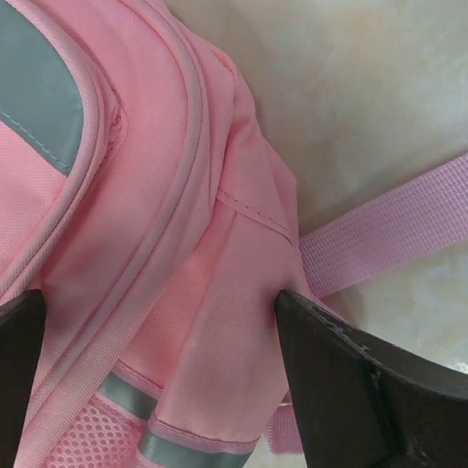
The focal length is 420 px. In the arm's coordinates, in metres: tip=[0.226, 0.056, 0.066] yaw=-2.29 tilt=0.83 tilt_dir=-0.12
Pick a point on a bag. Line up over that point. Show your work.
Bag: pixel (13, 145)
Spot straight below the gripper: (161, 294)
Gap right in the image ≈ -0.050 m
Gap up in the image ≈ 0.052 m
Image right, in the arm's axes = (cos(yaw), sin(yaw)) = (cos(-2.29), sin(-2.29)) = (-0.659, -0.752)
Image up, in the arm's axes = (-sin(yaw), cos(yaw)) = (0.752, -0.659)
Move = gap right · image right + gap up · image up = -0.050 · (-0.659, -0.752) + 0.052 · (0.752, -0.659) = (0.072, 0.003) m
Goal = tip + move = (0.226, 0.056) + (0.072, 0.003) = (0.298, 0.059) m
Length of the move = √(0.072² + 0.003²) = 0.072 m
Lined up before moving (within 0.02 m)? 0.072 ≥ 0.02, so no
